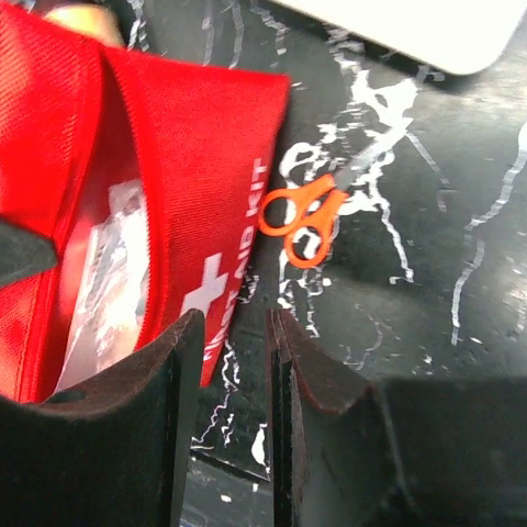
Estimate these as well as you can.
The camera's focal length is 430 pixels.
Question: In this wrist-cam shot, is the scissors located at column 335, row 183 on the left or the right side of the fingers?
Answer: right

Question: In this wrist-cam shot, is the red pouch on the left or the right side of the fingers?
Answer: left

Question: What's the camera depth reading for the scissors located at column 335, row 183, in m?
Answer: 0.220 metres

Question: What is the forward (approach-axis) distance from the jaw tips to the red pouch, in m?
Answer: 0.042 metres

